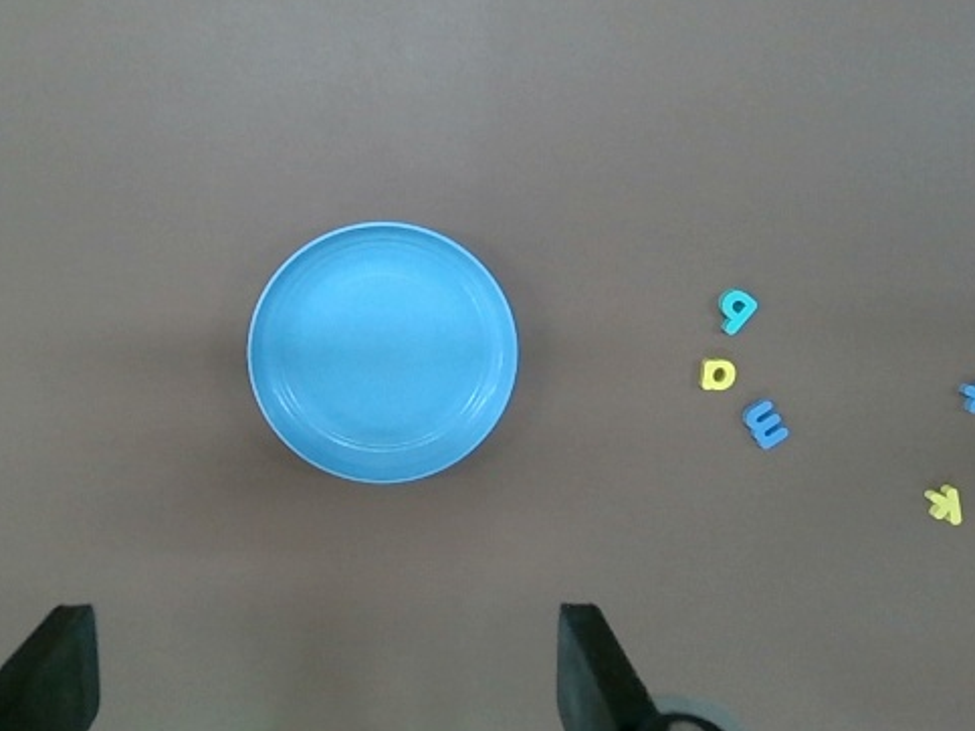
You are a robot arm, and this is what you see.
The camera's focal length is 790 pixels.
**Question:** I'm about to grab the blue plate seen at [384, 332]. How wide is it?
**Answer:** 0.197 metres

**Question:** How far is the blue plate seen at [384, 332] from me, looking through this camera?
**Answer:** 0.591 metres

